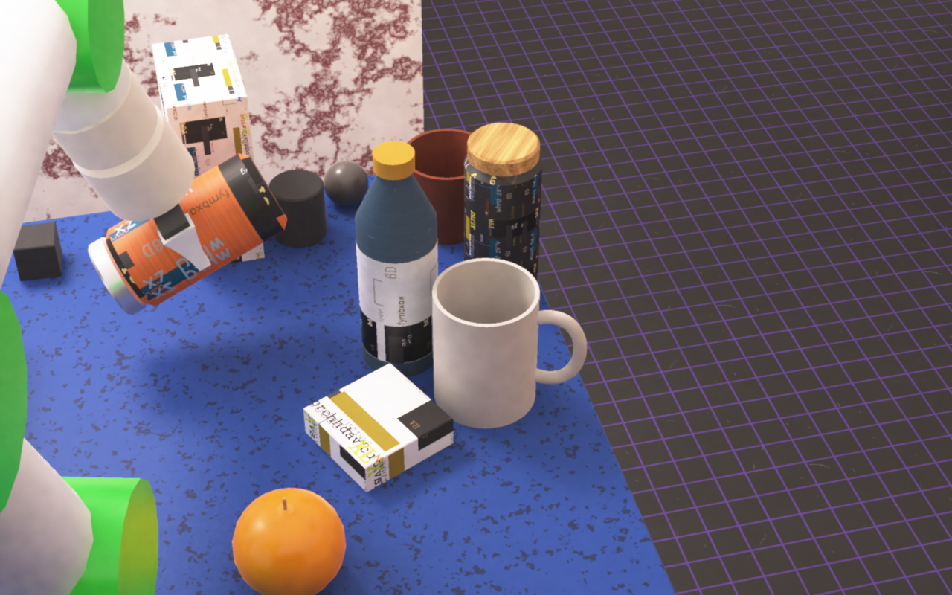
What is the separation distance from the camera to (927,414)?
201.5 centimetres

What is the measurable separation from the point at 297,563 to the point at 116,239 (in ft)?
0.99

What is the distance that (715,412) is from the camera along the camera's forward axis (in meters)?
2.02

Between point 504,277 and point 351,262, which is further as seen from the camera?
point 351,262

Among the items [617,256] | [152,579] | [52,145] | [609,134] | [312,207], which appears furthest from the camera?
[609,134]

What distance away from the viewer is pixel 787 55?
2727 millimetres

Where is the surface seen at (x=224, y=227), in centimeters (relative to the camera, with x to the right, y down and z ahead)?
(-18.5, -5.2, 110.9)

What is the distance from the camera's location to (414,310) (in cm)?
112.2

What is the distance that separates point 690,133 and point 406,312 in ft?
4.91

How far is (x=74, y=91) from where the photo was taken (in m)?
0.94

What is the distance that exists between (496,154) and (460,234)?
0.493 ft

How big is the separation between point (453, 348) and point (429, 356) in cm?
8.6

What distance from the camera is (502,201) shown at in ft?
3.81

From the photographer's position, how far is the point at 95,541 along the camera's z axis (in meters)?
0.76

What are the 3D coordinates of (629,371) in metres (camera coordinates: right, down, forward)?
(0.212, 0.102, 2.077)

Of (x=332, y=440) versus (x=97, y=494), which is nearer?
(x=97, y=494)

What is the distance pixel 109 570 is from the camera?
0.75 m
